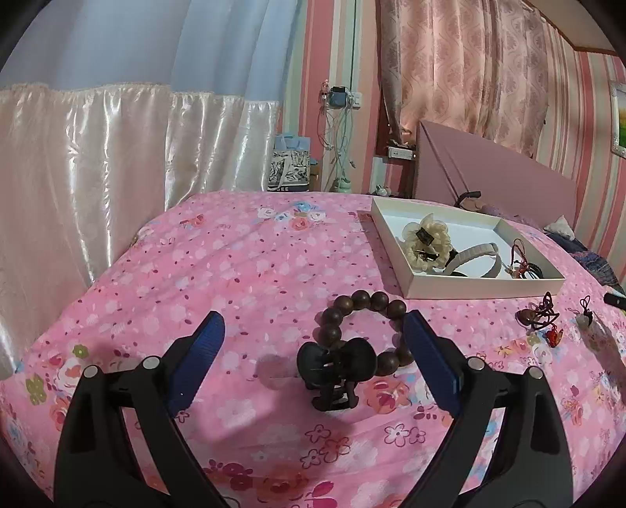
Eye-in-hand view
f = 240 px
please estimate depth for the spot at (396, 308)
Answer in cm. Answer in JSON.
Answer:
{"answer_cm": 21.8}
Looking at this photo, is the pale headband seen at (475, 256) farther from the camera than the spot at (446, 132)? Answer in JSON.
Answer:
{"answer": false}
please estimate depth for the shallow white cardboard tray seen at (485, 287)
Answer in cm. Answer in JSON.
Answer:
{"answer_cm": 23.6}
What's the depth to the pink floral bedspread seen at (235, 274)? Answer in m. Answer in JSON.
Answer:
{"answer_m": 0.236}
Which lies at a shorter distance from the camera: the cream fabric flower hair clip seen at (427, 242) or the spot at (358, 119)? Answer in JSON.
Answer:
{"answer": "cream fabric flower hair clip seen at (427, 242)"}
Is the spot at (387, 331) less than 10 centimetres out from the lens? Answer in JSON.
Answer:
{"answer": false}
